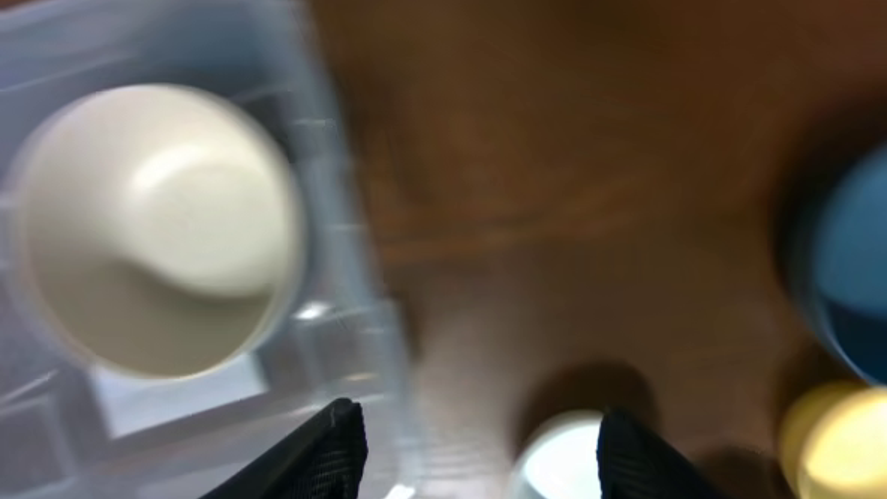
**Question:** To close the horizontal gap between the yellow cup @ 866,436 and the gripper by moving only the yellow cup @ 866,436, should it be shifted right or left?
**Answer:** left

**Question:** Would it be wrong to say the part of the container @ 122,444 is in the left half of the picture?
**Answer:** no

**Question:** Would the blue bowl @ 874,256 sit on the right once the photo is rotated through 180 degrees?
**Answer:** no

